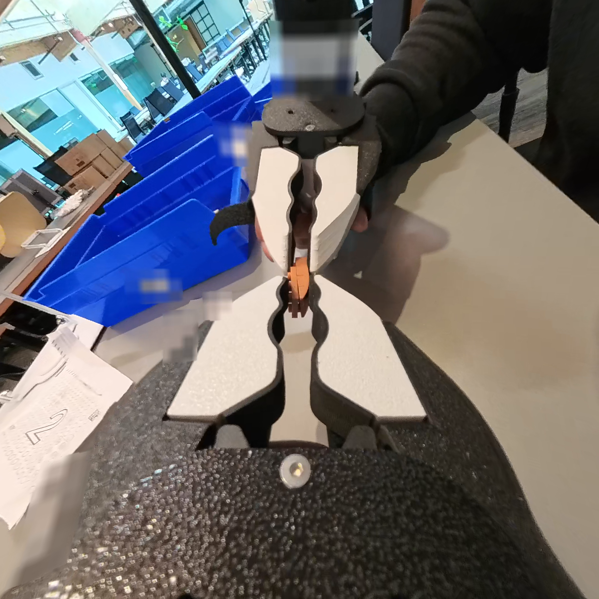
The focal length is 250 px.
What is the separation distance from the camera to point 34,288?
0.337m

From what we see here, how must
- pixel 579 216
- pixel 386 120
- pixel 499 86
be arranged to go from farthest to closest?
pixel 499 86
pixel 386 120
pixel 579 216

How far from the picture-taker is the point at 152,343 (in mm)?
320

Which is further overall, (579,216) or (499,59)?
(499,59)

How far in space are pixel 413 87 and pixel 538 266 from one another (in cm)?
21.9

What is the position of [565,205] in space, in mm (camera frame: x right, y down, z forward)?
(200, -70, 188)

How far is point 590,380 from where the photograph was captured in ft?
0.426

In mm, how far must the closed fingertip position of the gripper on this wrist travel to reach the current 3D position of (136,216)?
461

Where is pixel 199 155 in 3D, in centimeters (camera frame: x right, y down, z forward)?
(-16.1, -23.2, 40.5)

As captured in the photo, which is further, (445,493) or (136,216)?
(136,216)

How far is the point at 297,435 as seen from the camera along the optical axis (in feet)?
0.584

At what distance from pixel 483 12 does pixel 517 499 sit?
1.330ft

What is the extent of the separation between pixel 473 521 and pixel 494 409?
12.7 cm

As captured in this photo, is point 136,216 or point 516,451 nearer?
point 516,451

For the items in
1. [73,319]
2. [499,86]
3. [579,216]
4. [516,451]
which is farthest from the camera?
[73,319]

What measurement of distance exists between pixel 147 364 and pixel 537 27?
53.9 cm

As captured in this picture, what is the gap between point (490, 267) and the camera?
0.186m

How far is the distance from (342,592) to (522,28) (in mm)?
429

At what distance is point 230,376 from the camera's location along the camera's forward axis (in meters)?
0.072

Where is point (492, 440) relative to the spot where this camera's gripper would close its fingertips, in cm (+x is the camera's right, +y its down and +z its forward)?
(4.5, 4.3, -8.5)

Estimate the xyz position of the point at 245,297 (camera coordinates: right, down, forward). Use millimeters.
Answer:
(-23, -1, 107)

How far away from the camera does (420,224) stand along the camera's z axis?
241 mm

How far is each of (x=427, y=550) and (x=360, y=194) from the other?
150 mm

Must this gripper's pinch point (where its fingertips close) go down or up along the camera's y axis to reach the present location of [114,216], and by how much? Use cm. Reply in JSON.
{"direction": "up", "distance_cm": 14.1}

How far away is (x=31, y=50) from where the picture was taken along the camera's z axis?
15.508 ft

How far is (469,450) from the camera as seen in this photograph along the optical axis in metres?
0.056

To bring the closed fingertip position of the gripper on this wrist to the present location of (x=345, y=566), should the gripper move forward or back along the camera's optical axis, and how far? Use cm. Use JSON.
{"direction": "back", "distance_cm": 10.5}
